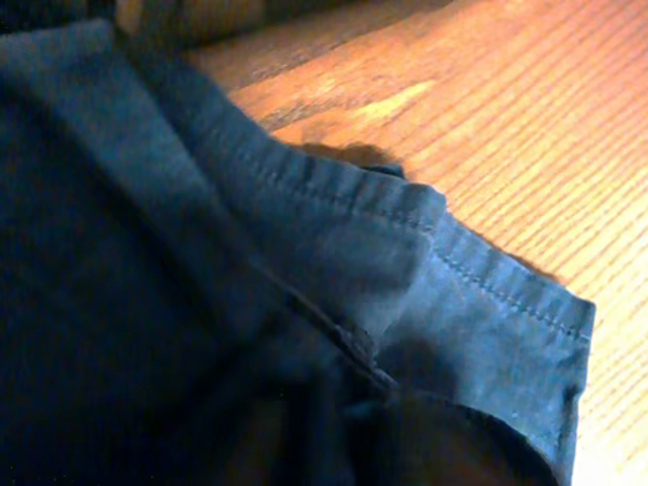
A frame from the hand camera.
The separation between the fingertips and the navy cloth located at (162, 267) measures 6 cm.
